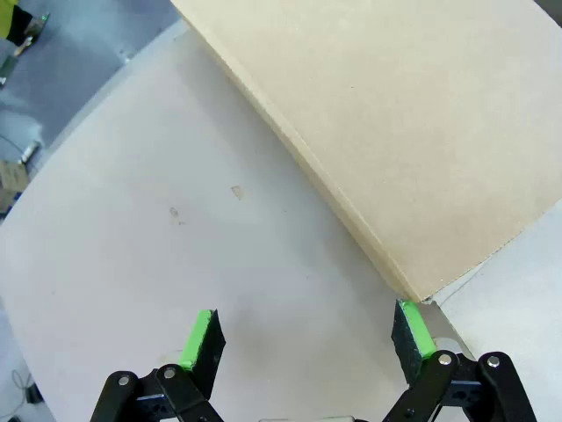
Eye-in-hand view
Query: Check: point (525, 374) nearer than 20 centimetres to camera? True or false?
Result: true
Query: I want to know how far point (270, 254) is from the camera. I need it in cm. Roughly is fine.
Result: 24 centimetres
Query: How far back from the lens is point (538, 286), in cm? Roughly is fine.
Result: 11 centimetres
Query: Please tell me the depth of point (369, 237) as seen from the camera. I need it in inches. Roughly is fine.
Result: 5 inches
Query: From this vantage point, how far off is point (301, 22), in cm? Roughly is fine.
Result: 13 centimetres
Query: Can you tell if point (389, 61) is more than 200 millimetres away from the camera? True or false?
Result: false
